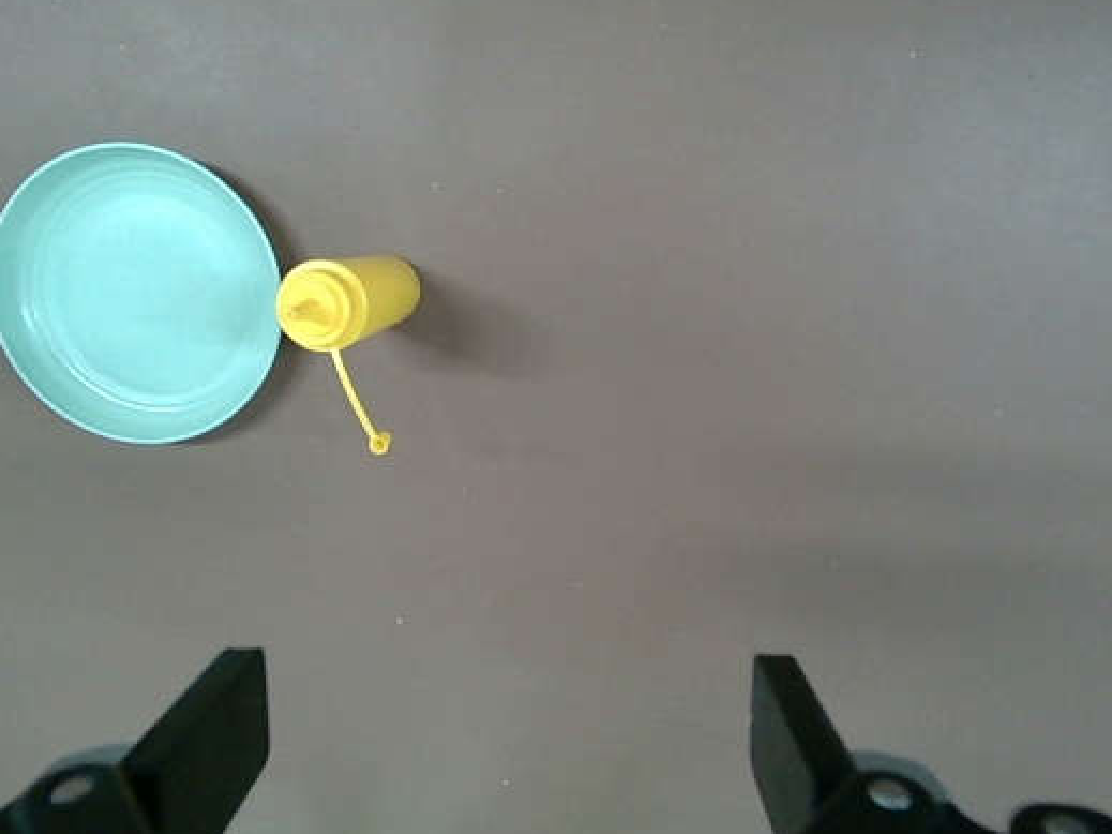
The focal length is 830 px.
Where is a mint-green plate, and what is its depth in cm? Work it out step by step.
Position in the image: (129, 271)
Edge pixels: (133, 144), (133, 440)
Size in pixels = 440 - 144 = 296 px
Physical size ≈ 19.7 cm
Depth = focal length * physical size / size in pixels = 830 * 19.7 / 296 = 55.2 cm
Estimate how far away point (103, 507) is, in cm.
59.6
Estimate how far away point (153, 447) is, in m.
0.587
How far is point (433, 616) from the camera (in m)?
0.604
